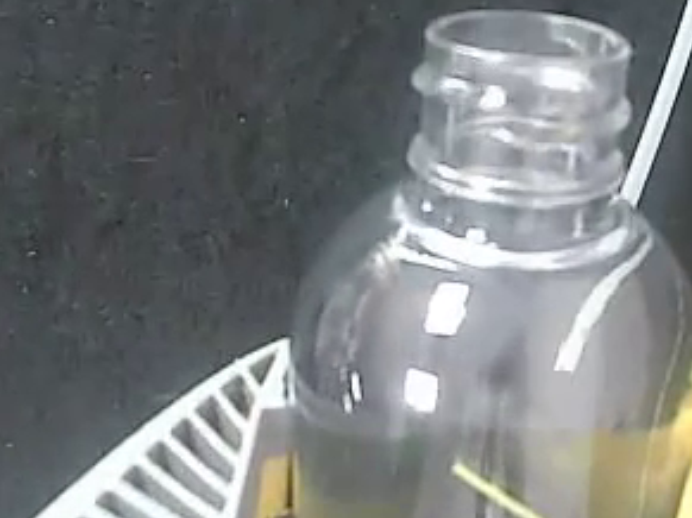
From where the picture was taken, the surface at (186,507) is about 10.6 cm away.
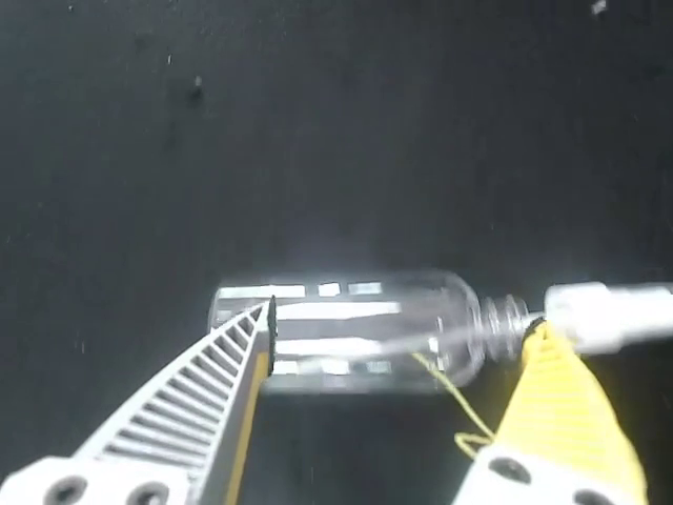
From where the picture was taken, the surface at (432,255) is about 19.3 cm away.
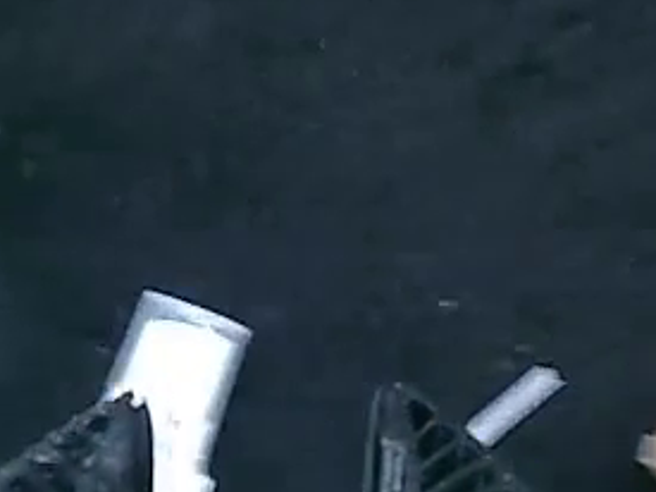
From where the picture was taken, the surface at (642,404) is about 18.6 cm away.
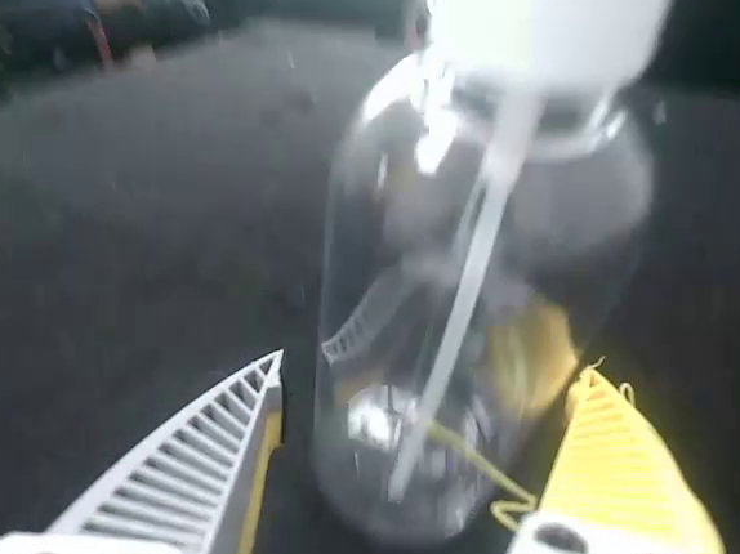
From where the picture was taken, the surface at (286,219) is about 24.7 cm away.
